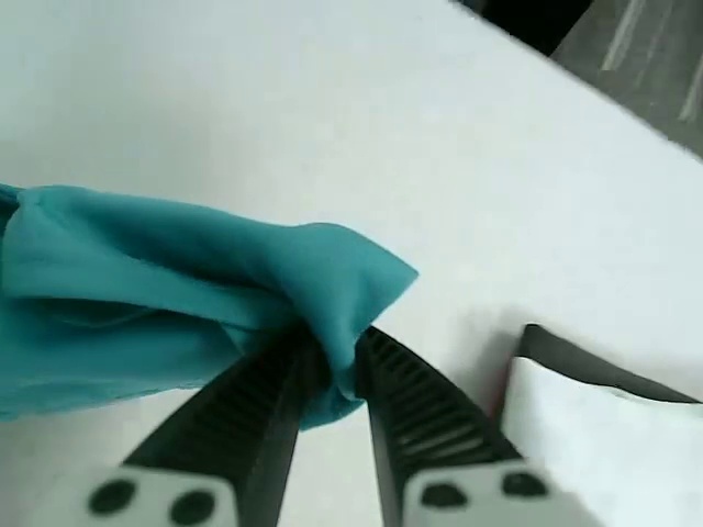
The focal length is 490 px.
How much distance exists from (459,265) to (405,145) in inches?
2.83

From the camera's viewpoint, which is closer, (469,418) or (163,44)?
(469,418)

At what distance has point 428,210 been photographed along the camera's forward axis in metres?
0.27

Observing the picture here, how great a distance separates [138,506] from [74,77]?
239 millimetres

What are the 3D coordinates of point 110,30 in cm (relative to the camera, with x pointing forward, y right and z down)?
(24.8, -12.6, -11.7)

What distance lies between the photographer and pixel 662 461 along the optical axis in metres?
0.27

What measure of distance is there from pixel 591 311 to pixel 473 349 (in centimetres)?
7.4

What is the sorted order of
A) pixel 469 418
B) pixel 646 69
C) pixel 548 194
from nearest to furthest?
pixel 469 418
pixel 548 194
pixel 646 69

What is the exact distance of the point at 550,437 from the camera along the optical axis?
21.9cm

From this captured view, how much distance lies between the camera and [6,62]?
236 millimetres

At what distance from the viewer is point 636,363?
281 millimetres

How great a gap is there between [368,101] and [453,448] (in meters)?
0.22

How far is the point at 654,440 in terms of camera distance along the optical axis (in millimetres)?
262

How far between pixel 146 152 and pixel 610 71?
1247 millimetres

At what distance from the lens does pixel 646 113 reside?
120.0 cm

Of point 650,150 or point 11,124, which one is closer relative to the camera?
point 11,124

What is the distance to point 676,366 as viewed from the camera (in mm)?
285

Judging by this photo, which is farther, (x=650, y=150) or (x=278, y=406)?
(x=650, y=150)

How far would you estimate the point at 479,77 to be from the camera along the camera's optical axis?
28.7cm

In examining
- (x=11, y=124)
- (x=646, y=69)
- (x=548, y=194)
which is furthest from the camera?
(x=646, y=69)

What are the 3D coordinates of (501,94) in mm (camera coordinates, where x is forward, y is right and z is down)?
(289, 81, -98)

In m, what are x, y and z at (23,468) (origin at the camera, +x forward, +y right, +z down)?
(0.213, -0.146, 0.088)

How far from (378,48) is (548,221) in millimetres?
136
